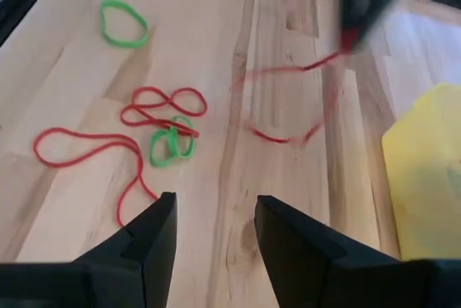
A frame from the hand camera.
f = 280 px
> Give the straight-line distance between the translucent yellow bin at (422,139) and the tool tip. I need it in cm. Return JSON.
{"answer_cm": 21.9}
